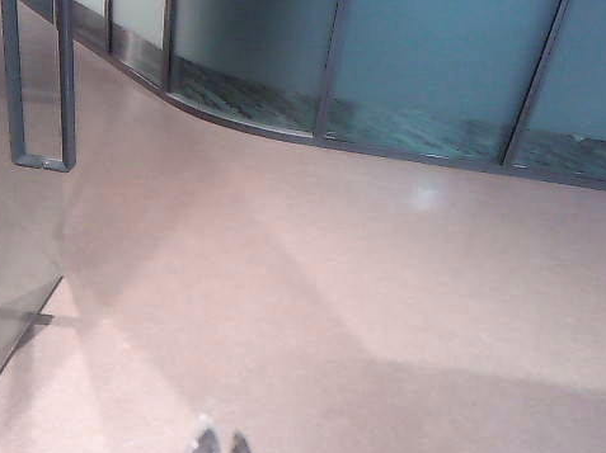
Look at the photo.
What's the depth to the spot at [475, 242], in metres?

2.28

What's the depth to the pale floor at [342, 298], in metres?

1.79

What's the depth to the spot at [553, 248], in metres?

2.36

